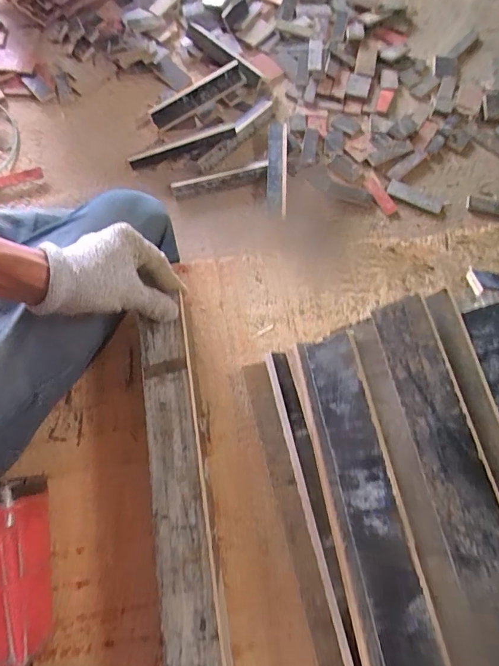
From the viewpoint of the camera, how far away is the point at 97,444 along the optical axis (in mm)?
435

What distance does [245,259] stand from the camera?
0.516 meters

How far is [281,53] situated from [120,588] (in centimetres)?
186.4

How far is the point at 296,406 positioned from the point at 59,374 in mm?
247

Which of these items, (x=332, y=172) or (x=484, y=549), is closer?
(x=484, y=549)

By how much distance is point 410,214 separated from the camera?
4.170ft

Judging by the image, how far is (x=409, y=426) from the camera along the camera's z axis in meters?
0.330

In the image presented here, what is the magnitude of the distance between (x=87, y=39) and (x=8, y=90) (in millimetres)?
385

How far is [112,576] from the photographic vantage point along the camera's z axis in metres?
0.389

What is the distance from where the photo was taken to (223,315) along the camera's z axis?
0.487 meters

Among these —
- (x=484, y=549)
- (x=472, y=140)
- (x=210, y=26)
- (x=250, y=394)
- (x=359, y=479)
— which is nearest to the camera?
(x=484, y=549)

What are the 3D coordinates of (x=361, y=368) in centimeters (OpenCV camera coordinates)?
(10.4, 3.3, 35.7)

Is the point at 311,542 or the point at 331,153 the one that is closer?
the point at 311,542

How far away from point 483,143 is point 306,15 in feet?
2.930

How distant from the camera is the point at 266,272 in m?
0.503

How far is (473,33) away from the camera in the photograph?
1481 millimetres

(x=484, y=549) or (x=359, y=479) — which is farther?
(x=359, y=479)

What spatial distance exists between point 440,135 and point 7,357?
151.4 centimetres

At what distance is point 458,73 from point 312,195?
28.69 inches

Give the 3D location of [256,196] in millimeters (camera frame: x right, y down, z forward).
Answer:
(25, -485, 1374)

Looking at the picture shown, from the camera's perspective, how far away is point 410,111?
54.21 inches

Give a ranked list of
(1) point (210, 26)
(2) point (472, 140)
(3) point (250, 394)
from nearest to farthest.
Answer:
(3) point (250, 394) < (2) point (472, 140) < (1) point (210, 26)

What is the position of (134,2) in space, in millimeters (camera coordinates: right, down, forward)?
(-502, -1443, 1688)
